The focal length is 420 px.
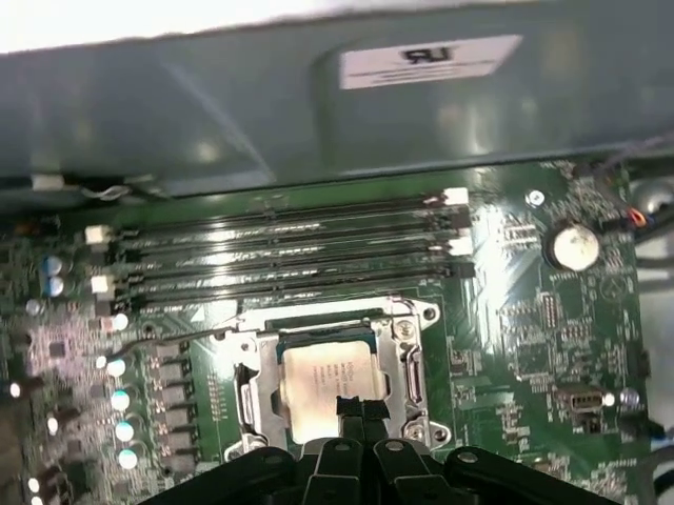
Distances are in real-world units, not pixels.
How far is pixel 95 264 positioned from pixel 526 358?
19.3cm

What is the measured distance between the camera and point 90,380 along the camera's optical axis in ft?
0.626

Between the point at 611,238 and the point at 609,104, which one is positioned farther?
the point at 611,238

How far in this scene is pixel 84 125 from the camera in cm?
9.7

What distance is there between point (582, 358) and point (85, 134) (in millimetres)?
212

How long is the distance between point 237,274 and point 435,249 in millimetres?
89

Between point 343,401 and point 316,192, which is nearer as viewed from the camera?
point 343,401

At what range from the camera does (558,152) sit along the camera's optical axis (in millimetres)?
181

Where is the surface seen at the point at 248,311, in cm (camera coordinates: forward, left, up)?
(18.9, 4.0, -2.5)

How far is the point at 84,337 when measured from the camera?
19.0cm

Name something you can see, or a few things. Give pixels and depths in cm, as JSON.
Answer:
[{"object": "grey case wall", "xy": [317, 105], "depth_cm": 9.4}, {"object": "cpu", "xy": [329, 377], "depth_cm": 18.2}, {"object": "open metal-framed socket", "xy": [408, 363], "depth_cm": 18.5}]

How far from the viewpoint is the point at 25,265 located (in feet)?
0.621

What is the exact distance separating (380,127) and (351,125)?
0.010 metres

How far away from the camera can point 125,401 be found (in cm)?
18.2

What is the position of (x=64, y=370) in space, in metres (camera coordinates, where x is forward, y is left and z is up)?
(0.191, 0.126, -0.052)

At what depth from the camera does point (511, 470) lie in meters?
0.102

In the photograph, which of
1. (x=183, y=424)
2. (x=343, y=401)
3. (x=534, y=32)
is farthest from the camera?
(x=183, y=424)

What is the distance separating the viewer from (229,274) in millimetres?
188
